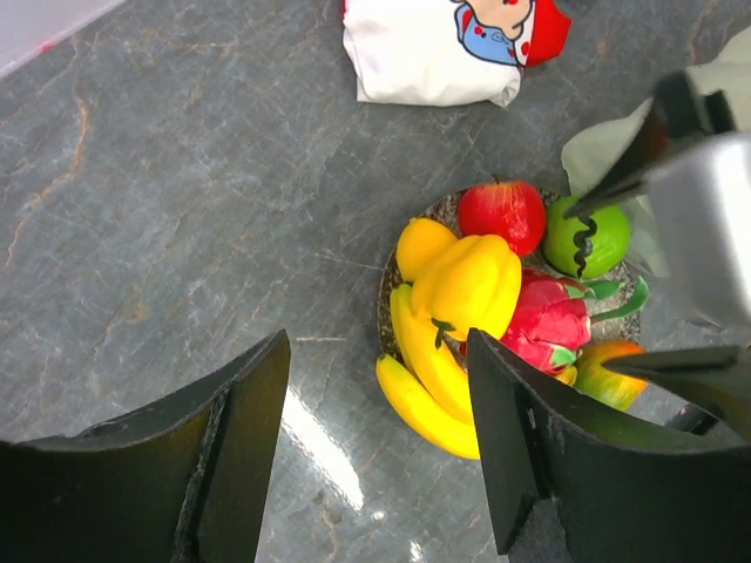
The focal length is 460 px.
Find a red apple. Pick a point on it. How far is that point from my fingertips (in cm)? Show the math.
Where the fingertips would meet: pixel (377, 340), depth ≈ 14.9 cm
Red apple: pixel (507, 210), depth ≈ 40.2 cm
Ahead = object depth - fingertip depth = 40.2 - 14.9 = 25.3 cm
Right of the fingertips ≈ 11.1 cm
Down from the fingertips ≈ -8.2 cm
Total distance = √(ahead² + right² + down²) = √(25.3² + 11.1² + (-8.2)²) = 28.8 cm
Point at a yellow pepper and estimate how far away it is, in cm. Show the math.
Location: (467, 287)
Edge pixels: (410, 297), (520, 282)
Span in pixels = √((520 - 410)² + (297 - 282)²) = 111 px
Physical span ≈ 8.9 cm
Distance = focal length × physical span / span in pixels = 460 × 8.9 / 111 = 36.9 cm
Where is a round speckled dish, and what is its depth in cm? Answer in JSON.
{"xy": [622, 329], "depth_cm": 47.8}
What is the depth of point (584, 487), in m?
0.06
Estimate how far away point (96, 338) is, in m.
0.44
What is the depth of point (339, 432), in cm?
45.6
